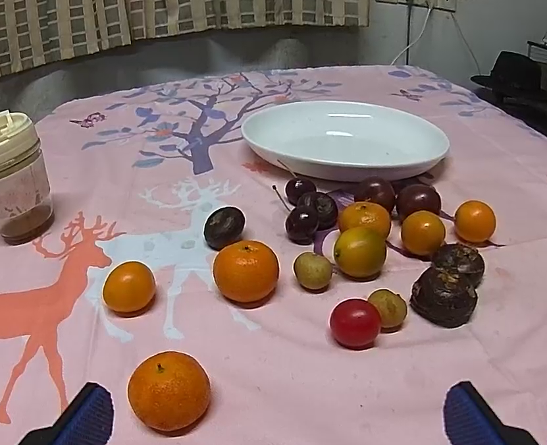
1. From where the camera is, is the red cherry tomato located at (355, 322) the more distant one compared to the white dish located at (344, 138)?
No.
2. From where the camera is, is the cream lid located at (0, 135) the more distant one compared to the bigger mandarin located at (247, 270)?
Yes.
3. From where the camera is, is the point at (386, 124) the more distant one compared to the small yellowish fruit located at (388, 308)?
Yes.
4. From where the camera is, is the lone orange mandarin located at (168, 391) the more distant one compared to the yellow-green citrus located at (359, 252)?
No.
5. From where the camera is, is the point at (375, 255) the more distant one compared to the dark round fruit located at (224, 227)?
No.
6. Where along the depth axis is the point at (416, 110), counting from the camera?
About 670 millimetres.
